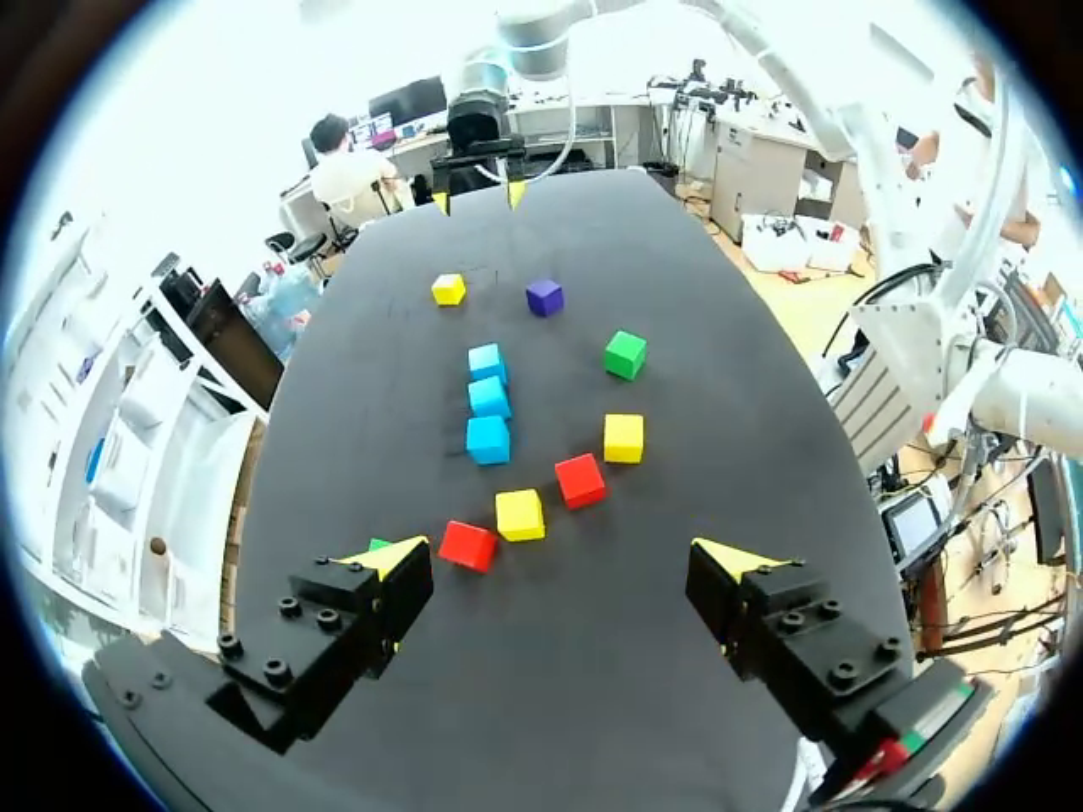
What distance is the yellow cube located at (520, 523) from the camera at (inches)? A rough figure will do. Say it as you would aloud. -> Ten inches.
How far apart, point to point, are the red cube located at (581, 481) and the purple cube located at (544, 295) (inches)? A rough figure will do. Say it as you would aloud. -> Nine inches.
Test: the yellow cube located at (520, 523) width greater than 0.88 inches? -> Yes.
